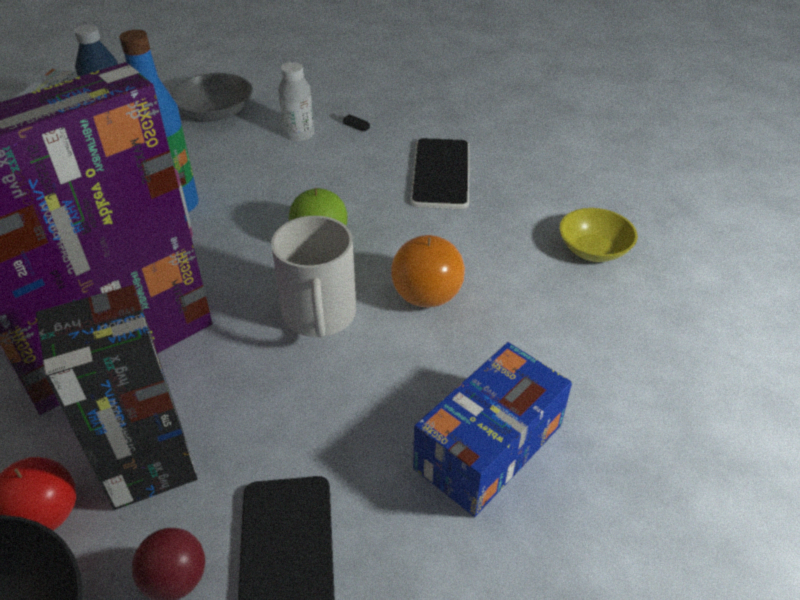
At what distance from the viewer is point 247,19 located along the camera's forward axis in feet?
4.60

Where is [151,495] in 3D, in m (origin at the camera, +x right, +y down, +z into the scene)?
(-0.224, 0.177, 0.672)

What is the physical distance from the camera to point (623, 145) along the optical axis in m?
1.09

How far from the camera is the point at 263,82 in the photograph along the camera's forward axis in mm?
1228

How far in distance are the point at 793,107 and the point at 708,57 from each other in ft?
0.62

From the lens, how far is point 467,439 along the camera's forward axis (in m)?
0.64

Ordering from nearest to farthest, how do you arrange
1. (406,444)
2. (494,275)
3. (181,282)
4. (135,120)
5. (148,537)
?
(148,537) → (135,120) → (406,444) → (181,282) → (494,275)

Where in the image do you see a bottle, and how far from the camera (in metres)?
[295, 103], 1.057 metres

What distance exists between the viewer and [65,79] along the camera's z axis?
1.09 metres

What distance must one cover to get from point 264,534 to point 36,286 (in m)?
0.30

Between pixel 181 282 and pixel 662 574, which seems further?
pixel 181 282

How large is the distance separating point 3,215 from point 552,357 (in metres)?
0.54

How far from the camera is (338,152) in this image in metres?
1.08

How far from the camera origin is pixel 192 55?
129.7cm

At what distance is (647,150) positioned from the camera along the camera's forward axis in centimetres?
108.5

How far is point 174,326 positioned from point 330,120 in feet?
1.58

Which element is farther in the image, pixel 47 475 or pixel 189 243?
pixel 189 243

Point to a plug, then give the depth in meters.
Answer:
(353, 121), 1.119 meters

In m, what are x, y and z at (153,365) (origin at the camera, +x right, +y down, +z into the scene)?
(-0.189, 0.050, 0.572)
